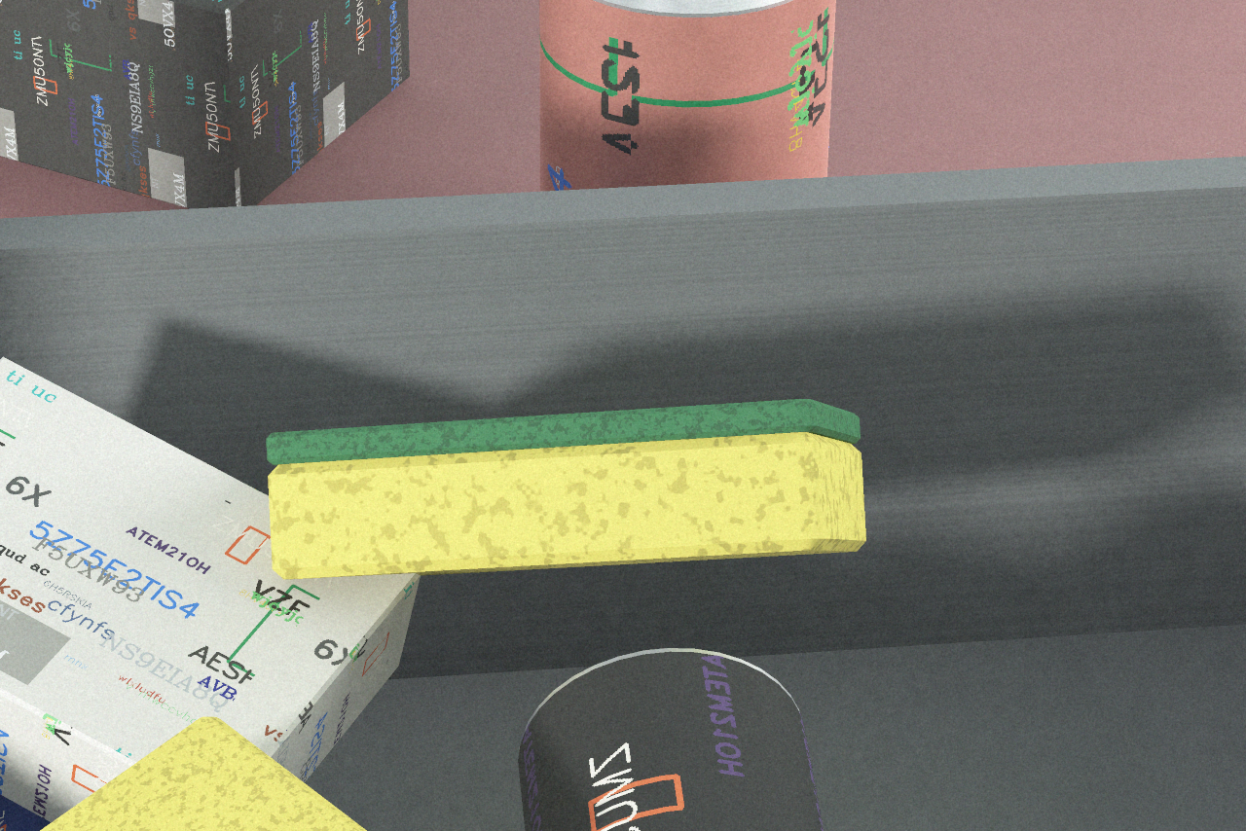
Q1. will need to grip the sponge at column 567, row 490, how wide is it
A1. 28 mm

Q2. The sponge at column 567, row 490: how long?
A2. 117 mm

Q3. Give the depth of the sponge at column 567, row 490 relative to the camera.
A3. 648 mm

